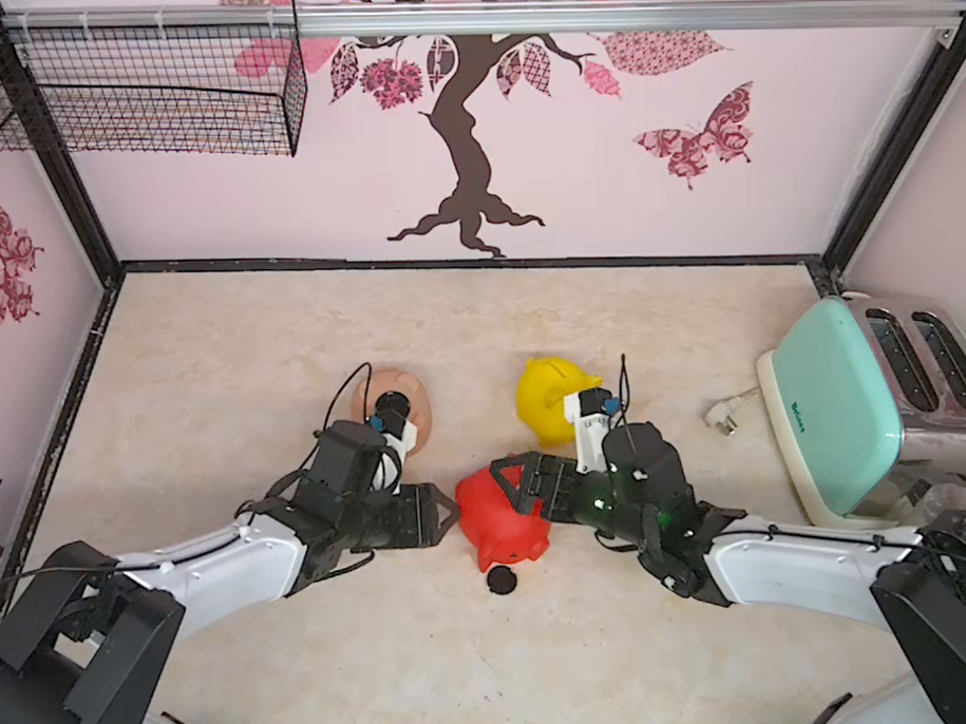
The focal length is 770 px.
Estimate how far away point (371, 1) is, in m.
0.953
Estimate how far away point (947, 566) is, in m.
0.513
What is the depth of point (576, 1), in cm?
95.5
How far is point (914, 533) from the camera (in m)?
0.516
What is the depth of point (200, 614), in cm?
53.6
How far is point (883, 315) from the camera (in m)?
0.937
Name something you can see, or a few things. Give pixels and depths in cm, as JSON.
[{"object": "black wire basket", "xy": [243, 95], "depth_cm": 83.2}, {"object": "mint green toaster", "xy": [875, 404], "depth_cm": 84.8}, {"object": "white toaster plug", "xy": [721, 415], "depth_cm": 102.9}]
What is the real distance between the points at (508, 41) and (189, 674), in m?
0.857
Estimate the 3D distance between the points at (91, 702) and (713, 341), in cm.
94.8
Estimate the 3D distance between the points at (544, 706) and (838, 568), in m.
0.405
